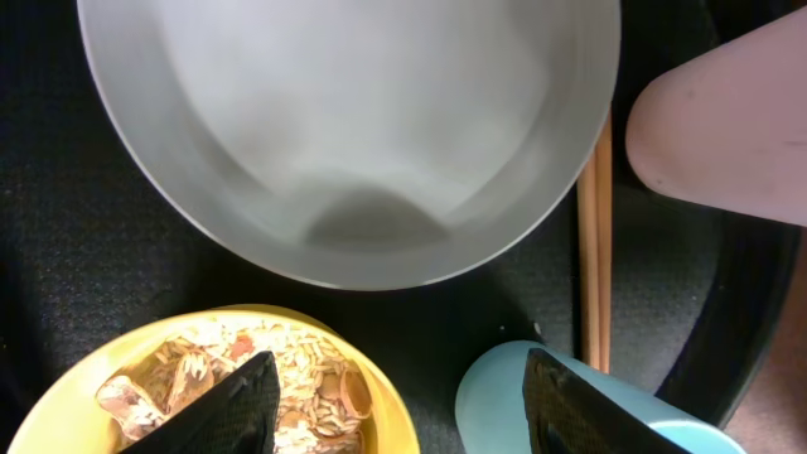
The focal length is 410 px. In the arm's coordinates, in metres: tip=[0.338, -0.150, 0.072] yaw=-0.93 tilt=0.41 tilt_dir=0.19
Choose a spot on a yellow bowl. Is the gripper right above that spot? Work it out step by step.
Yellow bowl: pixel (76, 391)
Going straight down, the gripper lands at: (366, 291)
Error right in the image ≈ -0.087 m
Error up in the image ≈ -0.015 m
Image right, in the arm's axes = (cos(yaw), sin(yaw)) = (cos(-0.93), sin(-0.93)) = (0.598, -0.802)
Image up, in the arm's axes = (-sin(yaw), cos(yaw)) = (0.802, 0.598)
Move = error right * image right + error up * image up = -0.087 * (0.598, -0.802) + (-0.015) * (0.802, 0.598) = (-0.064, 0.061) m
Goal = tip + move = (0.338, -0.150) + (-0.064, 0.061) = (0.274, -0.089) m
Distance to move = sqrt((-0.064)^2 + 0.061^2) = 0.088 m
Lined up (within 0.02 m)? 0.088 >= 0.02, so no
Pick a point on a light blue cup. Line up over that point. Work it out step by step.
Light blue cup: pixel (506, 391)
Going straight down, the gripper lands at: (366, 291)
Error right in the image ≈ 0.049 m
Error up in the image ≈ -0.031 m
Image right, in the arm's axes = (cos(yaw), sin(yaw)) = (cos(-0.93), sin(-0.93)) = (0.598, -0.802)
Image up, in the arm's axes = (-sin(yaw), cos(yaw)) = (0.802, 0.598)
Move = error right * image right + error up * image up = 0.049 * (0.598, -0.802) + (-0.031) * (0.802, 0.598) = (0.004, -0.058) m
Goal = tip + move = (0.338, -0.150) + (0.004, -0.058) = (0.342, -0.208) m
Distance to move = sqrt(0.004^2 + (-0.058)^2) = 0.058 m
Already lined up (within 0.02 m)? 0.058 >= 0.02, so no
